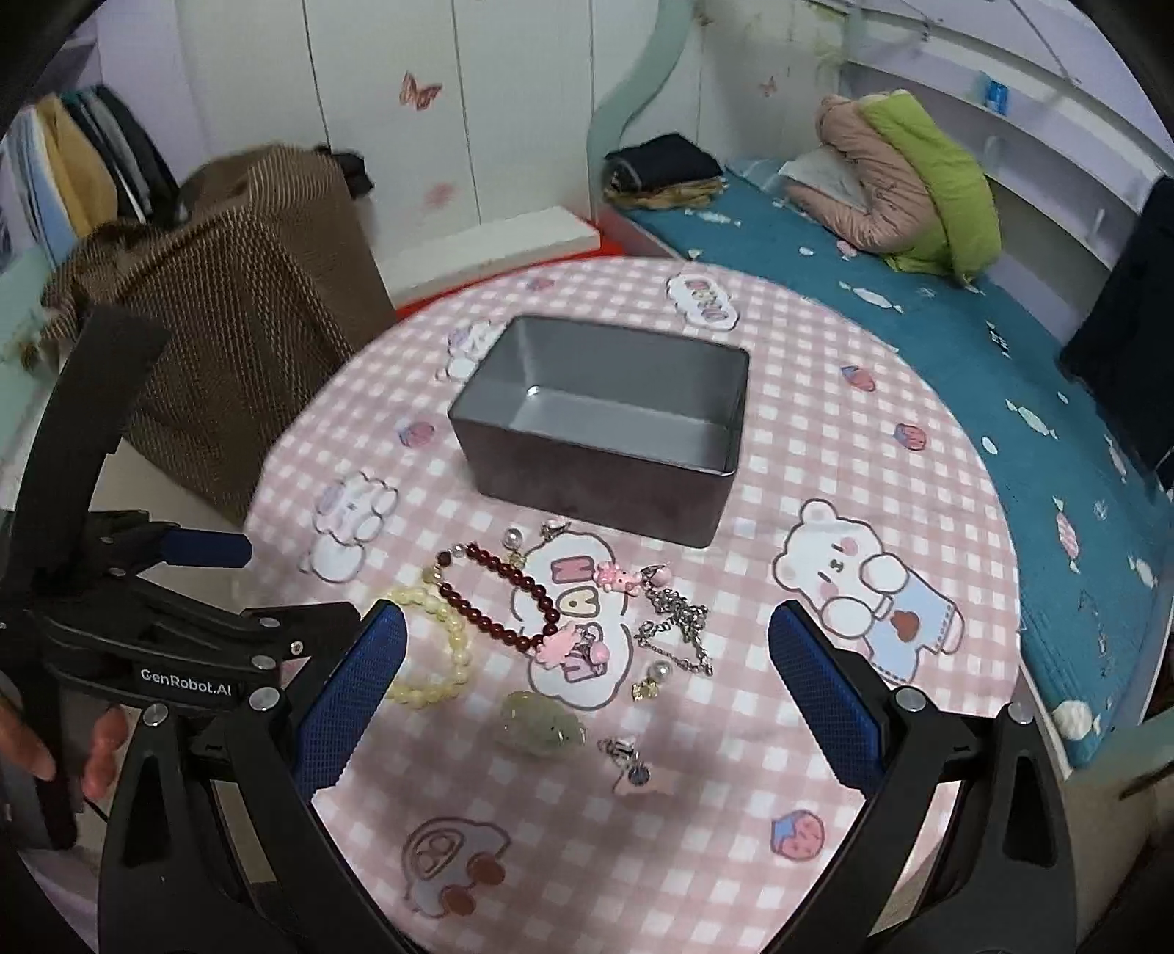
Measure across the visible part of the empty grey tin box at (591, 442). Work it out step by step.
True size: about 11.4 cm
Edges: (574, 518), (619, 325)
Size in the image = sqrt((619 - 574)^2 + (518 - 325)^2) = 198 px
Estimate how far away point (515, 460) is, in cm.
22.4
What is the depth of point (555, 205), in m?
1.293
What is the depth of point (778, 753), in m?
0.172
